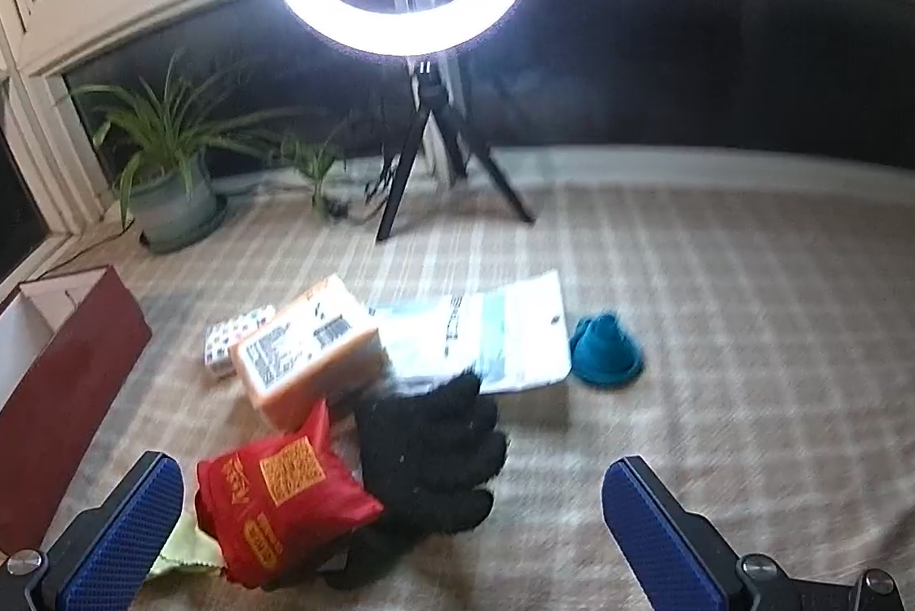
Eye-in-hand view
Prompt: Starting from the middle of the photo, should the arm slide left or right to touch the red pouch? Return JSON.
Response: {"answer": "left"}

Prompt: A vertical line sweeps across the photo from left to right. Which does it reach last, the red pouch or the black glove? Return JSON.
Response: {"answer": "the black glove"}

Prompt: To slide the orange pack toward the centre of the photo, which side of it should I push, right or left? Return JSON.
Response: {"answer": "left"}

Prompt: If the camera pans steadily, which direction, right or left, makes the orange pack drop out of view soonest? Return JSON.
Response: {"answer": "right"}

